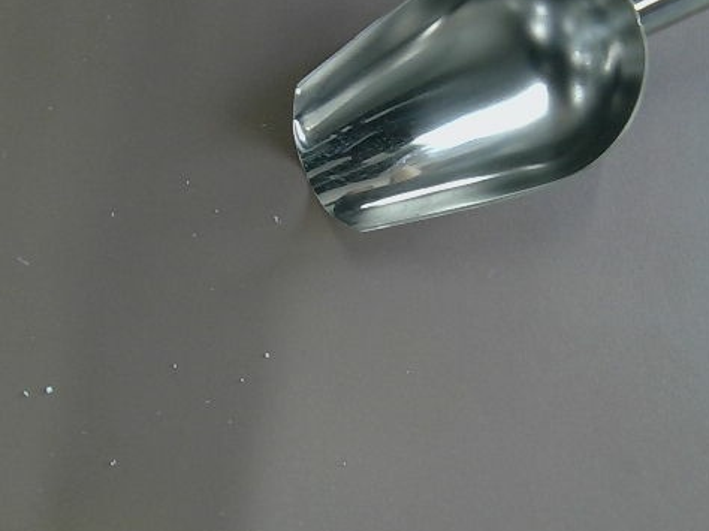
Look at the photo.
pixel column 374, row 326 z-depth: 32.0 cm
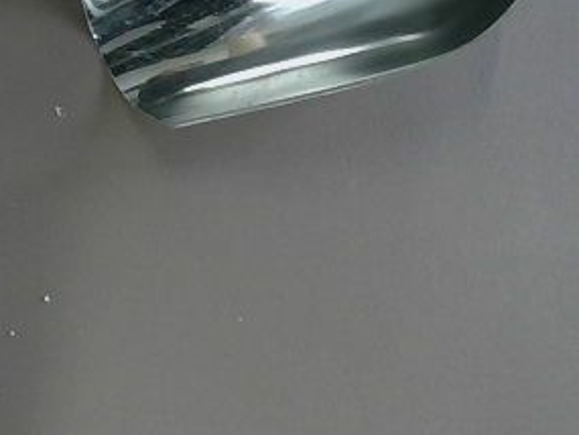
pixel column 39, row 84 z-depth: 30.9 cm
